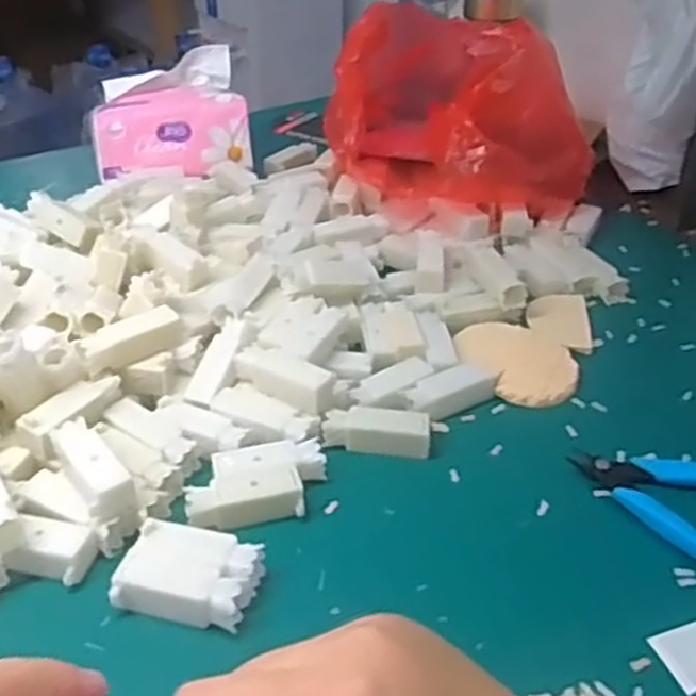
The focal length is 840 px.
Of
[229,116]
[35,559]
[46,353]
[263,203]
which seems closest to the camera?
[35,559]

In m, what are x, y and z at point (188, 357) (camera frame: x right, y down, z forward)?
(-0.099, 0.004, 0.527)

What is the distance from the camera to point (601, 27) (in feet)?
2.777

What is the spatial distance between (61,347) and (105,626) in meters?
0.159

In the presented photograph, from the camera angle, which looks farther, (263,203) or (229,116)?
(229,116)

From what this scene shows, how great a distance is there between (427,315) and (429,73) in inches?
12.60

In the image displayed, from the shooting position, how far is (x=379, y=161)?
75.9 centimetres

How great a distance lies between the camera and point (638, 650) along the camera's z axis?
1.334ft

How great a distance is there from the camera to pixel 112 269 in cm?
57.0

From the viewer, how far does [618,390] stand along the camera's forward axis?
55.2 centimetres

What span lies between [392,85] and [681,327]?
1.231 feet

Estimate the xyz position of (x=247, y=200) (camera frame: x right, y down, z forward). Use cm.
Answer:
(-8.2, -12.1, 67.5)

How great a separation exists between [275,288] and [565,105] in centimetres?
31.1

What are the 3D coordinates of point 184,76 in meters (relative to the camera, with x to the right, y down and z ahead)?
(-0.157, -0.261, 0.776)

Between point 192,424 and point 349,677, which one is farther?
point 192,424

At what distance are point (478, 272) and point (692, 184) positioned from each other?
23.3 cm

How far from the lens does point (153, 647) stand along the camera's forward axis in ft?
1.314

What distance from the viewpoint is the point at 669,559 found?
0.443 meters

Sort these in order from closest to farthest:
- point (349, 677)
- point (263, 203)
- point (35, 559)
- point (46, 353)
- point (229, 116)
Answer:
1. point (349, 677)
2. point (35, 559)
3. point (46, 353)
4. point (263, 203)
5. point (229, 116)

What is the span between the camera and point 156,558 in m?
0.418

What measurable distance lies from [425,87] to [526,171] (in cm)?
17.9

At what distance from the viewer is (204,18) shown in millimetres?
1756

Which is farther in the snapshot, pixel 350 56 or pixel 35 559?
pixel 350 56
